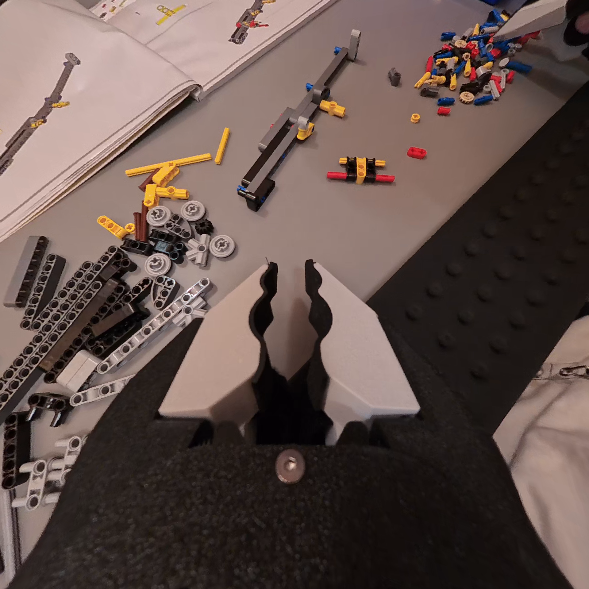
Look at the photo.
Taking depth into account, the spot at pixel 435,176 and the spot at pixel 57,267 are 305 millimeters apart.
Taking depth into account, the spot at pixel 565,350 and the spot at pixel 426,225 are 134 millimeters apart.
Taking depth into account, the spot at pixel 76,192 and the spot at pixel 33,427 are 174 millimeters apart.
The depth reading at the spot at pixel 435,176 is 213 millimeters.
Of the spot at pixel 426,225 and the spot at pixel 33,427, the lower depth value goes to the spot at pixel 33,427.
